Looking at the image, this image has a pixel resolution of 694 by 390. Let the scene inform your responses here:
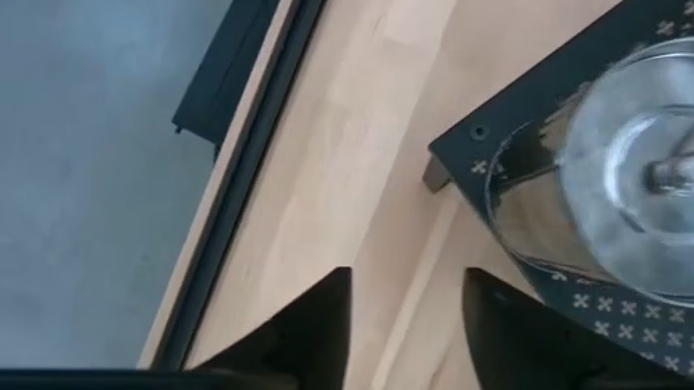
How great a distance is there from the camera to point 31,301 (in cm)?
126.7

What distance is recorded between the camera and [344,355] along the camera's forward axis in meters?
0.09

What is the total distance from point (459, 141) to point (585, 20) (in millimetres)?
222

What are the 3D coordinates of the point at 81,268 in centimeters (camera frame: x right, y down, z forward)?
(-75.7, 21.0, 126.0)

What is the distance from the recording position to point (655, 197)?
12.4 centimetres

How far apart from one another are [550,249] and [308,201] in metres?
0.23

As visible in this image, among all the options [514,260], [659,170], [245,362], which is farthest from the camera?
[514,260]

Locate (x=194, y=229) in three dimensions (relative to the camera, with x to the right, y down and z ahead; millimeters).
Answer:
(-124, 28, 359)

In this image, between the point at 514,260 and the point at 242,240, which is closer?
the point at 514,260

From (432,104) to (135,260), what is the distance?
114.4 cm

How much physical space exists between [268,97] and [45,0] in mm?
1372

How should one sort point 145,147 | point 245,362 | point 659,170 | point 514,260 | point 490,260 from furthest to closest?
point 145,147 > point 490,260 > point 514,260 > point 659,170 > point 245,362

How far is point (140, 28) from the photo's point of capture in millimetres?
1299

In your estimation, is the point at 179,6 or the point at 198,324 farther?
the point at 179,6

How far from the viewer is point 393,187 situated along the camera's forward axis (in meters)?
0.35

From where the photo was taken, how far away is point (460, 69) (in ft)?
1.15

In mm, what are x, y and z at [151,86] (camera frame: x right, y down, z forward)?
(-561, -310, 1283)

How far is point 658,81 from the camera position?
0.12m

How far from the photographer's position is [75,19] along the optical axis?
1.32 m

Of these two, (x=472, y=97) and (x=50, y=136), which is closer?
(x=472, y=97)

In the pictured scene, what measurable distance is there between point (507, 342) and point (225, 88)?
727 mm

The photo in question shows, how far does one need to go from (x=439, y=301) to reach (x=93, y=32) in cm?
138.3

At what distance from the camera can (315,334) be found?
0.07 metres
